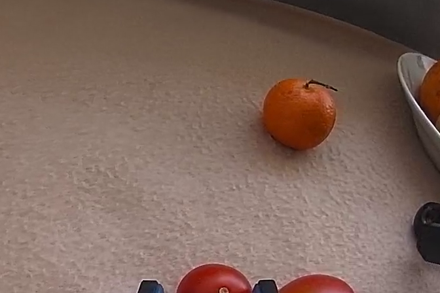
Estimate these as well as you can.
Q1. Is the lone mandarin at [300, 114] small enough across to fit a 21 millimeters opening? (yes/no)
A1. No.

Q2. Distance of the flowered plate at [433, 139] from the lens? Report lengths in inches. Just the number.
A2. 8.5

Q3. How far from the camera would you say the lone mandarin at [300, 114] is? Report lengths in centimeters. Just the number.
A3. 18.5

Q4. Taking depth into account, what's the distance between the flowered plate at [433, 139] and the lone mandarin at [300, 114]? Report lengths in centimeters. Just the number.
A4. 9.9

